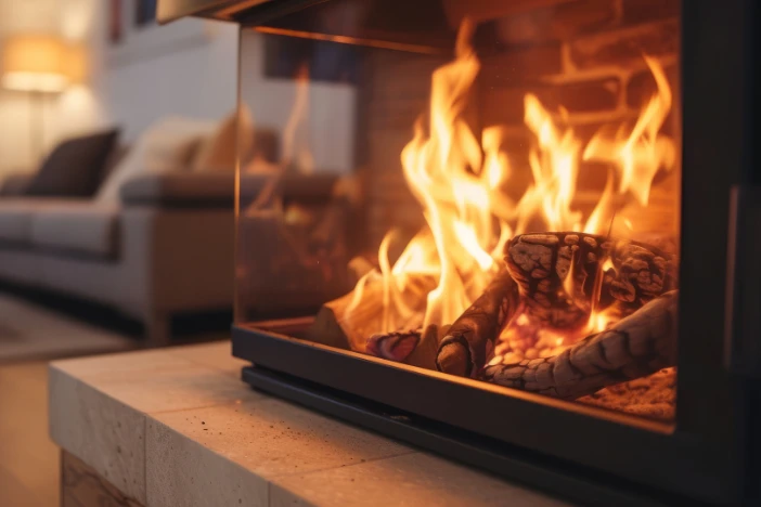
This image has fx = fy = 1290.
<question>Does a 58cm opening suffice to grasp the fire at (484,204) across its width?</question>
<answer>yes</answer>
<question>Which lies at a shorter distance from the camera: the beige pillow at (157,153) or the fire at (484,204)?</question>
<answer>That's the fire.</answer>
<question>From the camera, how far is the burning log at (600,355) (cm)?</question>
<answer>It's 144.8cm away.</answer>
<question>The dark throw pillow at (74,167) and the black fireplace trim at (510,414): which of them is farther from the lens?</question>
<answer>Farther: the dark throw pillow</answer>
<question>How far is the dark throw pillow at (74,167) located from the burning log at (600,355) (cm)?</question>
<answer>They're about 296.6cm apart.</answer>
